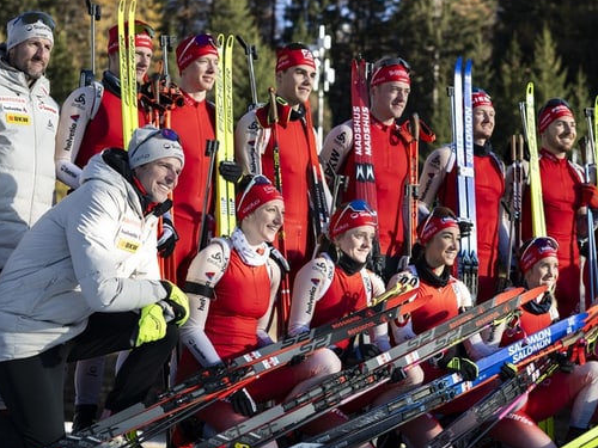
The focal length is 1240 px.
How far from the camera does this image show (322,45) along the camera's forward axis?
846 inches

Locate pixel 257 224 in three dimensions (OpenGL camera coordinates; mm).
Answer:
(-195, 0, -5933)

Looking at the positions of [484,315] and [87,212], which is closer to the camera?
[87,212]

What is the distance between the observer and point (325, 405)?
5.73 meters

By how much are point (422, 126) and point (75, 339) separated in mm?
2951

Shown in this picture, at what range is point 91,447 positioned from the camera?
5145mm

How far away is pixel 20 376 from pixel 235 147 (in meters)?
2.30

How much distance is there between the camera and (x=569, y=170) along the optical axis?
7541 millimetres

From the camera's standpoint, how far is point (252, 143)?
21.7 feet

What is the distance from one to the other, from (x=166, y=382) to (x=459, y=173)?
2.09m

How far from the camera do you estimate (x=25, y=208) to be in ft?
18.0

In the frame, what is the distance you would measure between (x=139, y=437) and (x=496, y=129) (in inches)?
1356

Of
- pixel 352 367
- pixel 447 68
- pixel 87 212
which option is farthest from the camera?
pixel 447 68

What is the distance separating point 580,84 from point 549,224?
36405mm

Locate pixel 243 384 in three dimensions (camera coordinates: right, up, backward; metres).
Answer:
(-0.25, -0.72, -5.59)

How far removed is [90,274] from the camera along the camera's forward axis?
4.79m

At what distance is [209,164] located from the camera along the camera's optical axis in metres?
6.38

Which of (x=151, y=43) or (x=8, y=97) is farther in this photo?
(x=151, y=43)

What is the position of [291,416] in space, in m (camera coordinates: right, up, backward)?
(-0.03, -0.88, -5.67)

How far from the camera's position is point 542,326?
259 inches

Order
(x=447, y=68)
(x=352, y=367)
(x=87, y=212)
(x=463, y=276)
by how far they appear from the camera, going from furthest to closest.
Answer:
(x=447, y=68)
(x=463, y=276)
(x=352, y=367)
(x=87, y=212)

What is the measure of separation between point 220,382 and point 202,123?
166 cm
